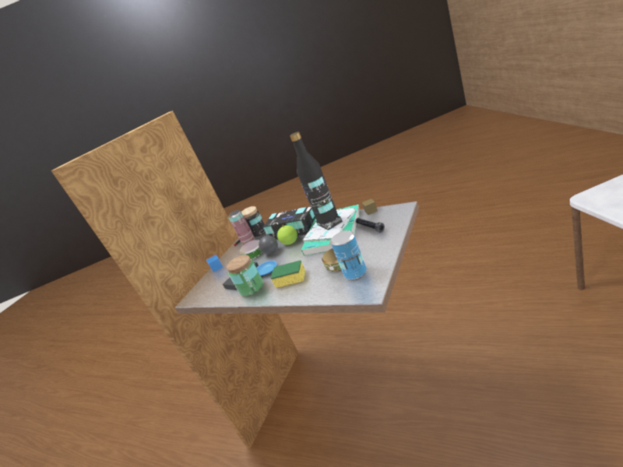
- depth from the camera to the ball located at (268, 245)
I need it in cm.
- 134 cm.
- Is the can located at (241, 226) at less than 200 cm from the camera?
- Yes.
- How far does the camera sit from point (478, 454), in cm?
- 134 cm.
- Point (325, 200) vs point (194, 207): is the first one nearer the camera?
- Yes.
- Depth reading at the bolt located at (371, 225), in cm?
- 125 cm.
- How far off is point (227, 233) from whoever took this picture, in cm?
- 170 cm.
